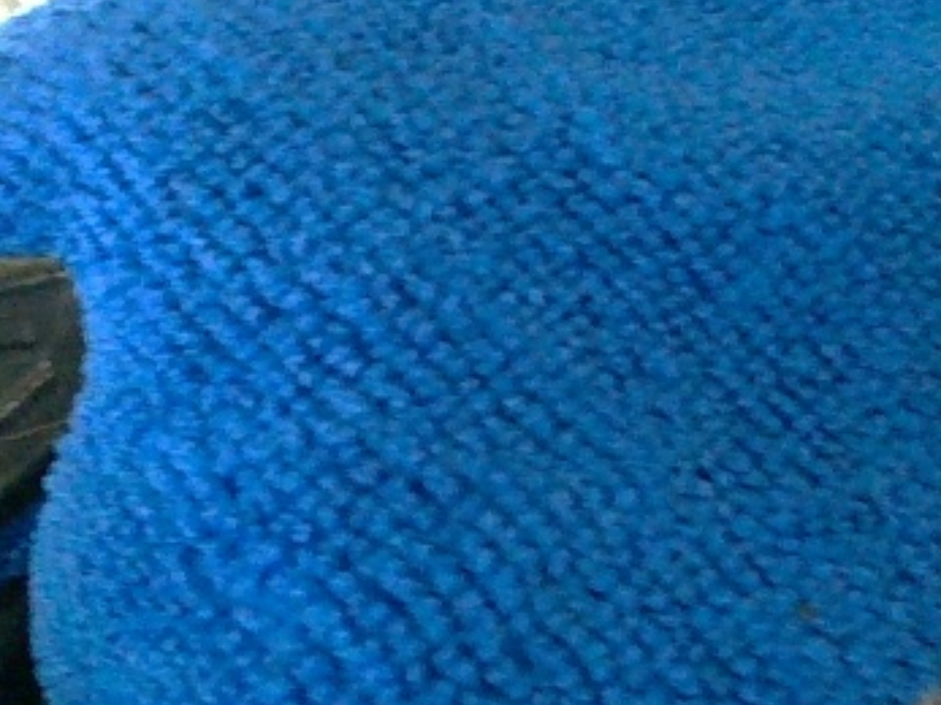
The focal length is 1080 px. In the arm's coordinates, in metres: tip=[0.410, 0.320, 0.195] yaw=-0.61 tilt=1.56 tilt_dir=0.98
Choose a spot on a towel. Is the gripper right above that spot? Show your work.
Towel: at (633, 215)
Where the gripper would land: (451, 608)
Error right in the image ≈ 0.035 m
Error up in the image ≈ -0.007 m, after correcting for the viewing angle (in raw pixels, the point is above the landing spot)
Image right, in the arm's axes = (cos(yaw), sin(yaw)) = (cos(-0.61), sin(-0.61)) = (0.820, -0.573)
Image up, in the arm's axes = (-sin(yaw), cos(yaw)) = (0.573, 0.820)
Move = error right * image right + error up * image up = 0.035 * (0.820, -0.573) + (-0.007) * (0.573, 0.820) = (0.025, -0.026) m
Target = tip + move = (0.410, 0.320) + (0.025, -0.026) = (0.435, 0.294) m
Length of the move = sqrt(0.025^2 + (-0.026)^2) = 0.036 m
Lined up (within 0.02 m)? 0.036 >= 0.02, so no
